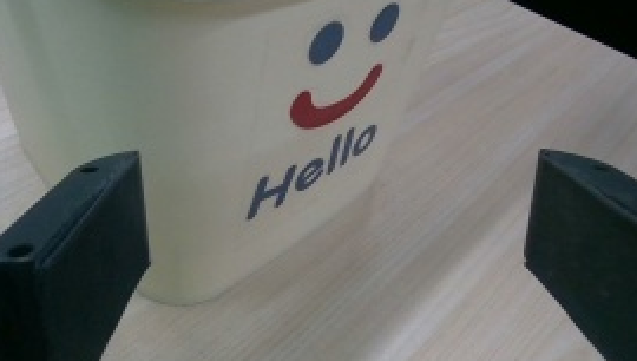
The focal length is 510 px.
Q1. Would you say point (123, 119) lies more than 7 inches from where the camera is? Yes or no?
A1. No.

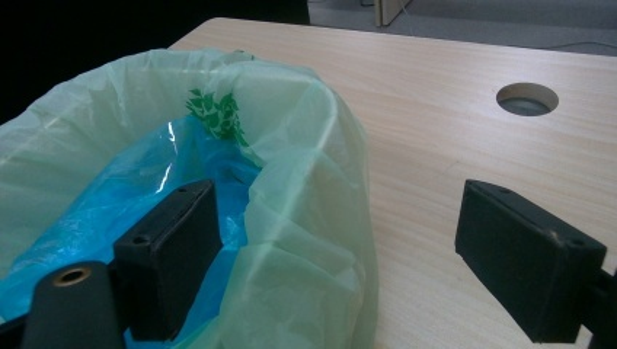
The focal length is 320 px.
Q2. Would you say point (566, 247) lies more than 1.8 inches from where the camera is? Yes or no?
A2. Yes.

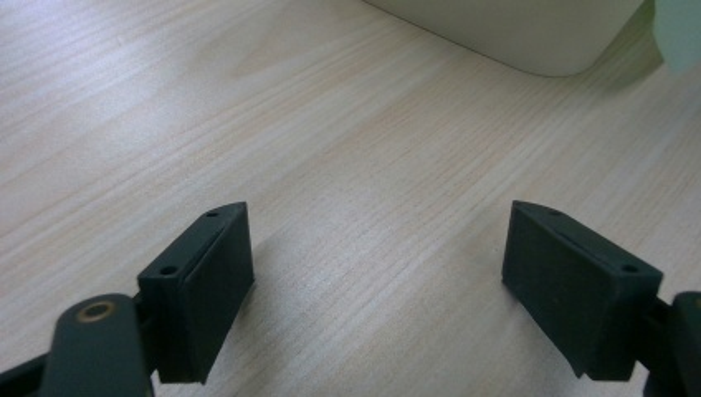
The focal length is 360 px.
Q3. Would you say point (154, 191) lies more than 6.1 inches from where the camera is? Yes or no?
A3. No.

